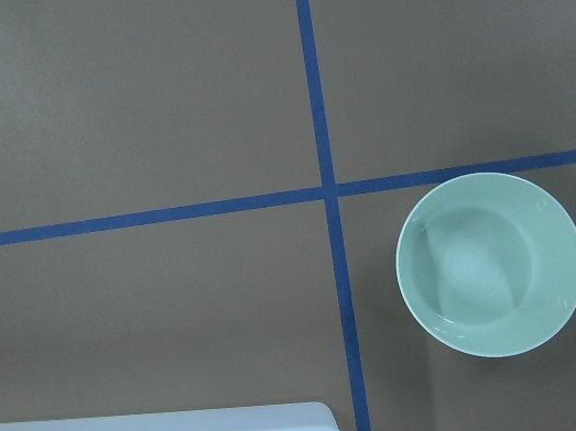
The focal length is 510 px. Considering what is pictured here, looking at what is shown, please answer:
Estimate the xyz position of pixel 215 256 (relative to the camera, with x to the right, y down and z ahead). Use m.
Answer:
(-0.054, 0.031, 0.382)

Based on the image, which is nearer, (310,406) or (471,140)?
(310,406)

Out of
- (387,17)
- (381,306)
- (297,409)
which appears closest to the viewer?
(297,409)

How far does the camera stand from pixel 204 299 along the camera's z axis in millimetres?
378

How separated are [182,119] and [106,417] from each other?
22.8cm

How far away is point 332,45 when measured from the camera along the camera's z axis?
39.5cm

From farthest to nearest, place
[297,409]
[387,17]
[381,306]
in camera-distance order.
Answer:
[387,17]
[381,306]
[297,409]

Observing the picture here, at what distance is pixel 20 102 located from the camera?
1.342ft

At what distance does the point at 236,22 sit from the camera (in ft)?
1.322

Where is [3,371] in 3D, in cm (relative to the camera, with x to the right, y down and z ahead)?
(-21.3, 11.7, 38.4)

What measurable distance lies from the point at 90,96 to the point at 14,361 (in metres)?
0.210

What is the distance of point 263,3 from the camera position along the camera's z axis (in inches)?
15.86

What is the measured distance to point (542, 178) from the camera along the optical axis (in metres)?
0.370

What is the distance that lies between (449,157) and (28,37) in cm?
34.3

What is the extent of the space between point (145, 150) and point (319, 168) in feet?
0.439

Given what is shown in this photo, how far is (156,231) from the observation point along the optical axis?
0.388 metres

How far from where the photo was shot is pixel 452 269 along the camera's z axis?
0.363 meters

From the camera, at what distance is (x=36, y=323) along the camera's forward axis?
1.266 ft

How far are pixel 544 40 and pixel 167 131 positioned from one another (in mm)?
291

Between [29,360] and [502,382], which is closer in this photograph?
[502,382]

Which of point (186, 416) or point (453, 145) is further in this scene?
point (453, 145)

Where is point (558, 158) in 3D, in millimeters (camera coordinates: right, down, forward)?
(197, -41, 371)

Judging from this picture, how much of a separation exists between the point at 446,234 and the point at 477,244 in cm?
2.3
